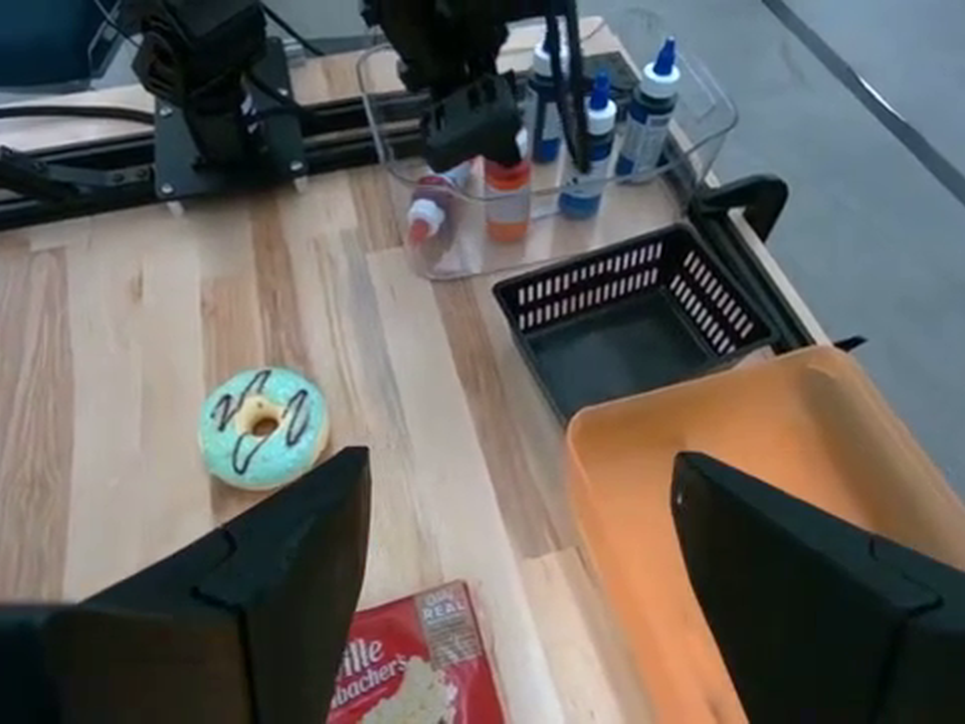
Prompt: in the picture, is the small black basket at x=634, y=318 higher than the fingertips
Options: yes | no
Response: yes

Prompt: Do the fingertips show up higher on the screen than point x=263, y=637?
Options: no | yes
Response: yes

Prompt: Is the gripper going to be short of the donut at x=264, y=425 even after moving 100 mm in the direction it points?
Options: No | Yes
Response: Yes

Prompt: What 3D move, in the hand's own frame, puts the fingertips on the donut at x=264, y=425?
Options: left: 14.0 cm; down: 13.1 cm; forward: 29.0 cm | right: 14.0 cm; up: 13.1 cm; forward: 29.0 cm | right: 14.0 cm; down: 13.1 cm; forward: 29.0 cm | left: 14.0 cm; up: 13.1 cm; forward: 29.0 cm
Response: left: 14.0 cm; down: 13.1 cm; forward: 29.0 cm

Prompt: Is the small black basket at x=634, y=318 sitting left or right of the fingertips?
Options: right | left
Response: right

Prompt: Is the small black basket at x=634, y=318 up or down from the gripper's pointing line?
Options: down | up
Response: down

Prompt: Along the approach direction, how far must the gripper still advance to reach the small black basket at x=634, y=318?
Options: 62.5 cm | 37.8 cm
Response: 37.8 cm

